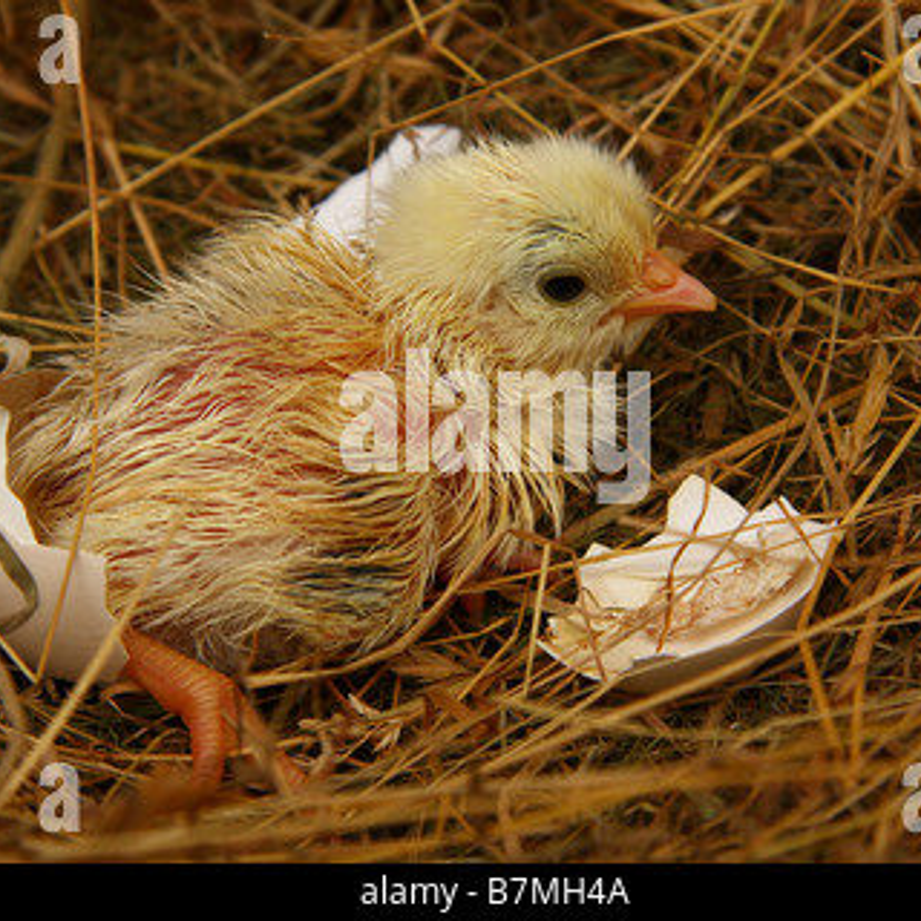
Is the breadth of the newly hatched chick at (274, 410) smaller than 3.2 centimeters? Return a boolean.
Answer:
False
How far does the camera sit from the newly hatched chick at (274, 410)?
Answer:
16.2 centimeters
